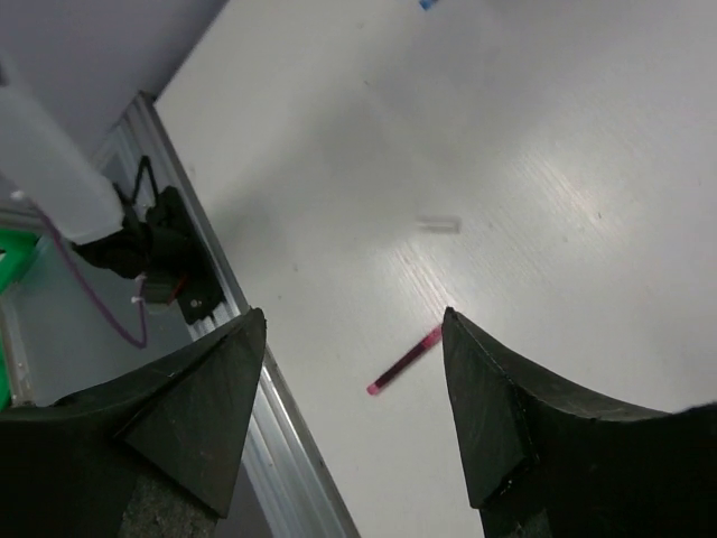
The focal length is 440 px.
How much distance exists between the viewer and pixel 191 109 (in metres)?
0.632

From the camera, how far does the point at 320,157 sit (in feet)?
1.638

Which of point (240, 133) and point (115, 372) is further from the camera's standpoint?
point (115, 372)

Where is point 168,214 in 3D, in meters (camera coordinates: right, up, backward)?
(-0.273, 0.072, -0.603)

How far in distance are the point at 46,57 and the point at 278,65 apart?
329 millimetres

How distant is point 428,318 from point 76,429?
371 millimetres

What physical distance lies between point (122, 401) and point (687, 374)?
362 mm

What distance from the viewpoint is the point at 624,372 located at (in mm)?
329

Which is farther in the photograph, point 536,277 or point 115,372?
point 115,372

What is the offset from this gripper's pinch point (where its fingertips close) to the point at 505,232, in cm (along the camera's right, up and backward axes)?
(12.7, 4.8, -23.5)

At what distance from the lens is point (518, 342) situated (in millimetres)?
371

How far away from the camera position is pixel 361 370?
0.446 meters

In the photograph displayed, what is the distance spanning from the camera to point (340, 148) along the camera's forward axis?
1.598 feet

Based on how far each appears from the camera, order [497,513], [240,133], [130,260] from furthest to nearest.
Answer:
[240,133]
[130,260]
[497,513]

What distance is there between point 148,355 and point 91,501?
0.628m

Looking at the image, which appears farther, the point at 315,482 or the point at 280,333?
the point at 280,333

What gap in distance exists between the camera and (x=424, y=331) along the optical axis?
1.361 feet

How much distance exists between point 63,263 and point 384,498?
0.697 meters

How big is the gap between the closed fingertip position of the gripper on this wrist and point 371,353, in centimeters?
30.0

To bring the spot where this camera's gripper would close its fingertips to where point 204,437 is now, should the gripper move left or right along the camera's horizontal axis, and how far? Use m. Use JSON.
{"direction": "left", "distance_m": 0.031}

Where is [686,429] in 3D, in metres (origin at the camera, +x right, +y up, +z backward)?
(0.029, -0.015, -0.039)

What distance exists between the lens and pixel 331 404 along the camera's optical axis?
460 millimetres

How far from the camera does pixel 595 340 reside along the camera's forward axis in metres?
0.341

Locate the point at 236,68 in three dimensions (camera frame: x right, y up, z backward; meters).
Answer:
(-0.175, 0.266, -0.589)

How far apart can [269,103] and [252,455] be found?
42.5 cm

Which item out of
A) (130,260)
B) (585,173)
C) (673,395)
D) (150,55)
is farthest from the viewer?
(150,55)

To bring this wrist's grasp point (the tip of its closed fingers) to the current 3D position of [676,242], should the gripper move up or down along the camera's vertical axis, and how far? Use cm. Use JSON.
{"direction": "up", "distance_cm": 3.6}
